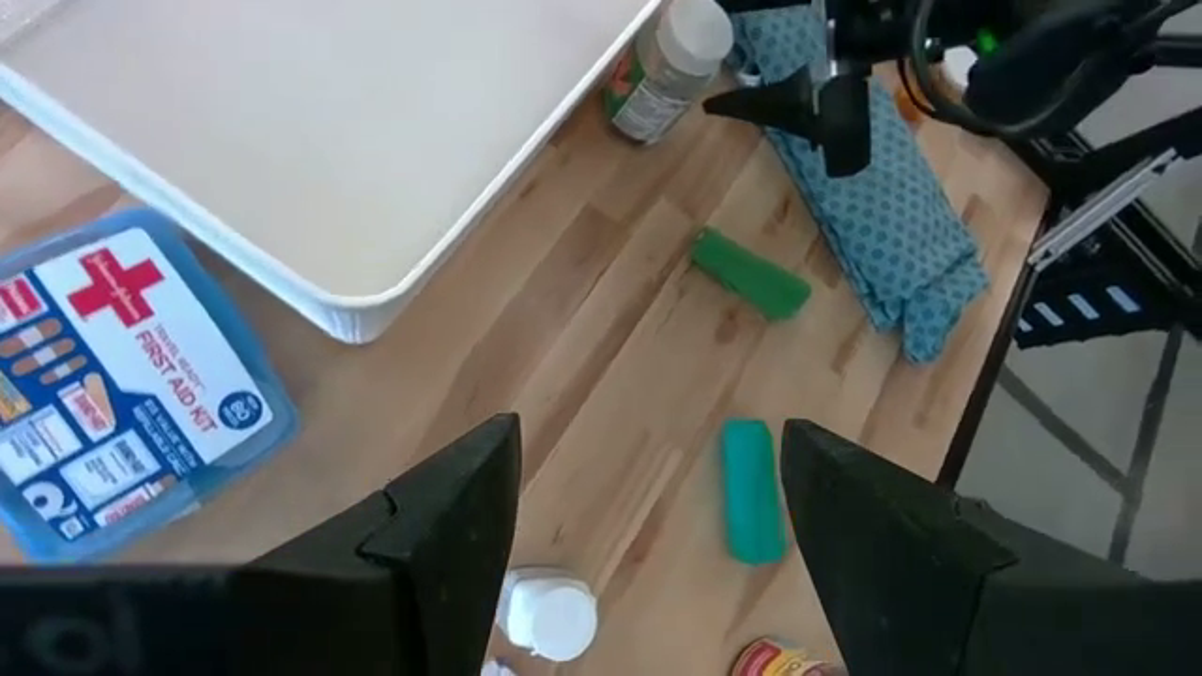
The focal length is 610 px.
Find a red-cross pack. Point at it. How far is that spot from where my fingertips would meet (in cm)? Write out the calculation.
Where the fingertips would meet: pixel (661, 450), depth ≈ 11.0 cm
Red-cross pack: pixel (113, 376), depth ≈ 31.0 cm
Forward = object depth - fingertip depth = 31.0 - 11.0 = 20.0 cm
Right of the fingertips ≈ -26.3 cm
Down from the fingertips ≈ -0.2 cm
Total distance = sqrt(forward^2 + right^2 + down^2) = sqrt(20.0^2 + (-26.3)^2 + (-0.2)^2) = 33.0 cm
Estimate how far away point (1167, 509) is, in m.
2.079
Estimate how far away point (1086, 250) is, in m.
0.735
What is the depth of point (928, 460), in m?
0.556
